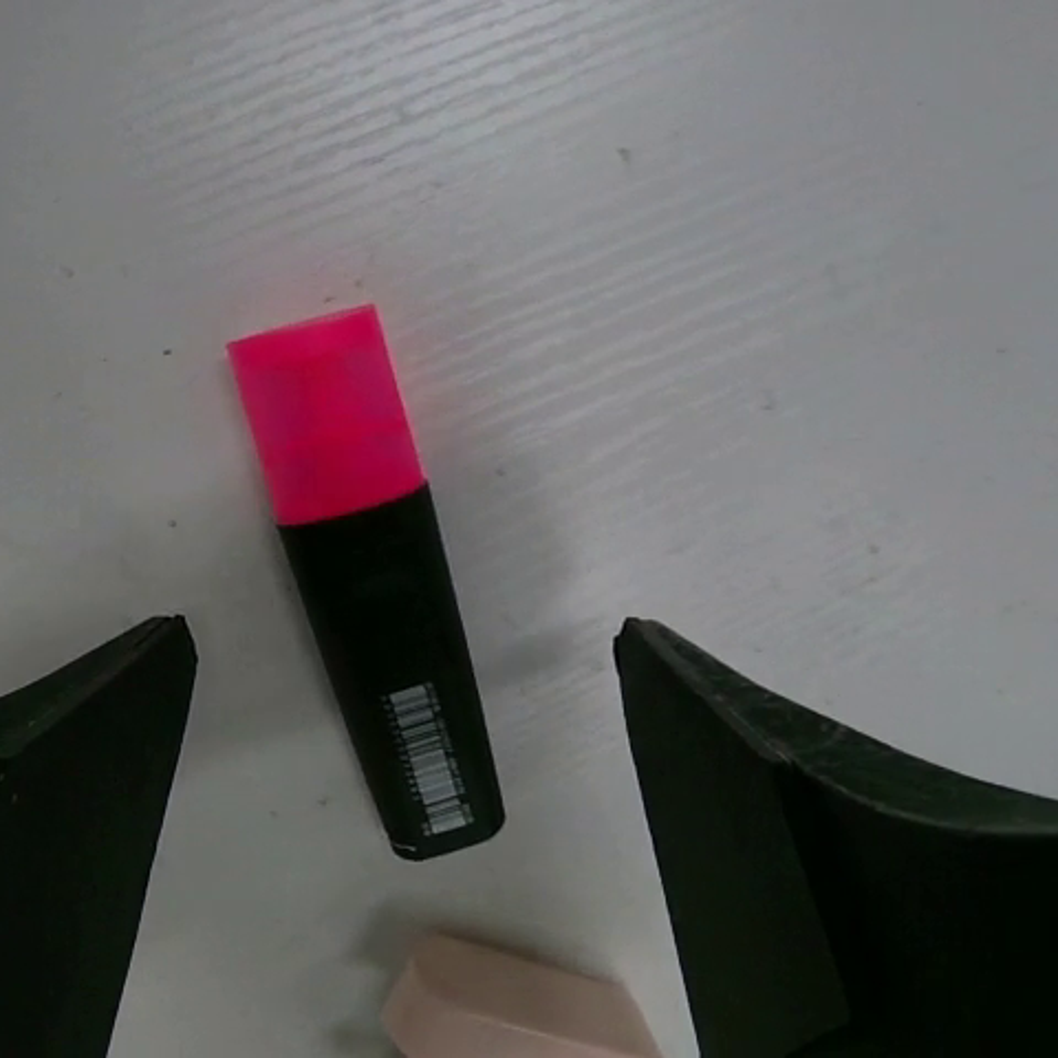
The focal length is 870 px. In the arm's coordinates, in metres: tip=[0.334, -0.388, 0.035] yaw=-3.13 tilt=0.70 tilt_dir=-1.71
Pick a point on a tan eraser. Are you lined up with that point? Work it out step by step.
Tan eraser: at (468, 1001)
Spot straight below the gripper: (402, 629)
Error right in the picture ≈ 0.011 m
Error up in the picture ≈ -0.076 m
Picture right, in the arm's axes = (cos(yaw), sin(yaw)) = (cos(-3.13), sin(-3.13)) = (-1.000, -0.012)
Picture up, in the arm's axes = (-sin(yaw), cos(yaw)) = (0.012, -1.000)
Move = error right × picture right + error up × picture up = 0.011 × (-1.000, -0.012) + (-0.076) × (0.012, -1.000) = (-0.012, 0.076) m
Target = tip + move = (0.334, -0.388) + (-0.012, 0.076) = (0.322, -0.312) m
Distance to move = √((-0.012)² + 0.076²) = 0.077 m
Lined up (within 0.02 m)? 0.077 ≥ 0.02, so no
